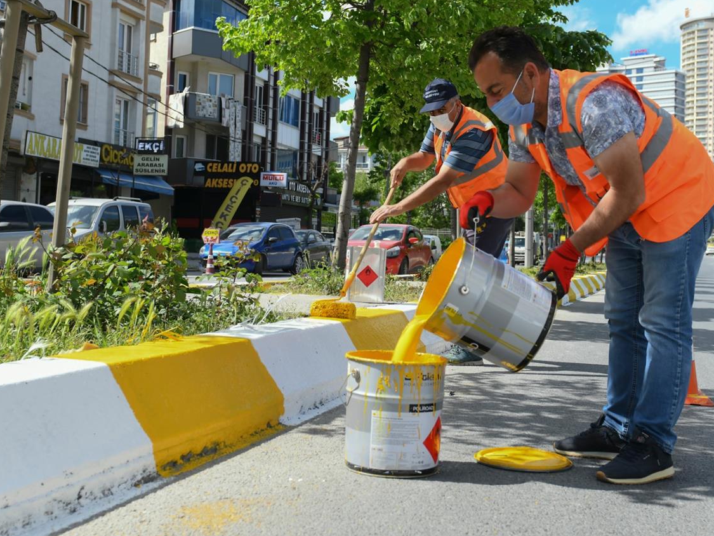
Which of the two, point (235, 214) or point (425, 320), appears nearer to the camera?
point (425, 320)

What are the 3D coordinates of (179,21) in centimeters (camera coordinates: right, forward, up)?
(-884, 4089, 1224)

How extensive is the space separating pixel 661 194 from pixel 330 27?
8.11m

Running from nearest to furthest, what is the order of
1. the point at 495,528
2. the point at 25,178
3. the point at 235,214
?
the point at 495,528 < the point at 25,178 < the point at 235,214

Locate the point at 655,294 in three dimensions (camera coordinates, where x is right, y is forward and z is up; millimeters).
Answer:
(1392, 3783, -126)

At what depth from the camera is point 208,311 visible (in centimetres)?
584

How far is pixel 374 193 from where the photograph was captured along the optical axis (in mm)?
65108

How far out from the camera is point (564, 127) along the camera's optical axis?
144 inches

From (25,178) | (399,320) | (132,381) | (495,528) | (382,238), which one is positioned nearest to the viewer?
(495,528)

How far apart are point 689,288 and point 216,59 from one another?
3924 centimetres

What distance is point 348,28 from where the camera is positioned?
10.8 m

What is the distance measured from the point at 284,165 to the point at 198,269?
25915 mm

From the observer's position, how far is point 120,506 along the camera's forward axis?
318 cm

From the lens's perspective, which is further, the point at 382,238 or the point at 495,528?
the point at 382,238

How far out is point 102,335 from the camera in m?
4.63

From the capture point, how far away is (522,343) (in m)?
3.73

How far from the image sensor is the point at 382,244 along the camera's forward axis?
19.6m

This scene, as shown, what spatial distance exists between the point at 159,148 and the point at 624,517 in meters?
30.0

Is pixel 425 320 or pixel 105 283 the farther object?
pixel 105 283

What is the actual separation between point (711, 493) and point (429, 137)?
445cm

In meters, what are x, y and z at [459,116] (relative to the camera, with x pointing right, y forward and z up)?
(0.85, 6.76, 1.25)

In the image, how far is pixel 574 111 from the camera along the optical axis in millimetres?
3570

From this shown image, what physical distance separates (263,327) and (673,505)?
2809 millimetres
